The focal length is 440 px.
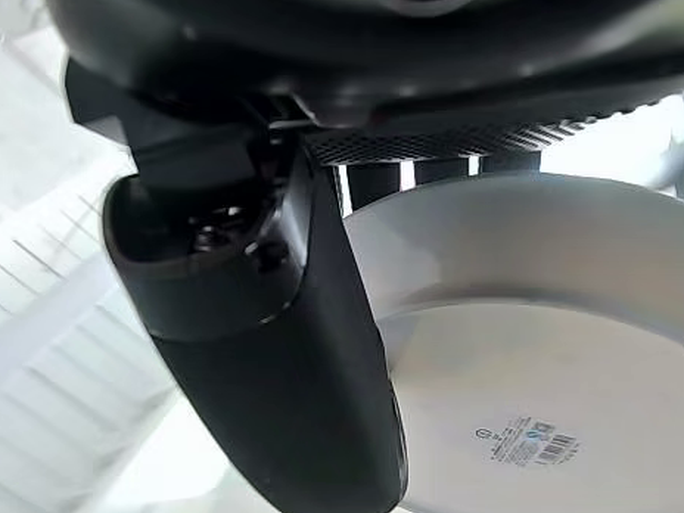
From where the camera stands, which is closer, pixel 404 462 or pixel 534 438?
pixel 404 462

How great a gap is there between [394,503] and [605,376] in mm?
64

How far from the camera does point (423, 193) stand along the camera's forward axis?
0.107 m

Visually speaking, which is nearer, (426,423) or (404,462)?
(404,462)

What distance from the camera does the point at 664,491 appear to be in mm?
132

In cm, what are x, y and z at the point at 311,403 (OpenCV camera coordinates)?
(-0.5, 2.3, 7.0)

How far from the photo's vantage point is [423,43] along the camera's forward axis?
5.6 centimetres

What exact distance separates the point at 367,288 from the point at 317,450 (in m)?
0.046

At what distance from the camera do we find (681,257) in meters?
0.103

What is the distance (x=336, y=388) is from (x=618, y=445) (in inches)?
4.12

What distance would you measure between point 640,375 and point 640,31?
0.089m

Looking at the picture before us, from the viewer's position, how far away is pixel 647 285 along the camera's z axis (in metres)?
0.102

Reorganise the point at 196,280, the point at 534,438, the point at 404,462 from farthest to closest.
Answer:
the point at 534,438, the point at 404,462, the point at 196,280

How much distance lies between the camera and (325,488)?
0.081m

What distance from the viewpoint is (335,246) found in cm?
7.0

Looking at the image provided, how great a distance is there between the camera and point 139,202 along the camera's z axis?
6.3cm

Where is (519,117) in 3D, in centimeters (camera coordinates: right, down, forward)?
(2.6, -2.0, 6.4)

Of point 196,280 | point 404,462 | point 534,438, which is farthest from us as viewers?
point 534,438

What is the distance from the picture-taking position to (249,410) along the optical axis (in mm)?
68

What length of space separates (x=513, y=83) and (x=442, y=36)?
1.1 centimetres

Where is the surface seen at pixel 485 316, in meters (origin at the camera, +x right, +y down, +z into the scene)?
(0.036, 0.015, 0.107)

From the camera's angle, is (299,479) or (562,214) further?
(562,214)

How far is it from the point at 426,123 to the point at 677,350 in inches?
3.48
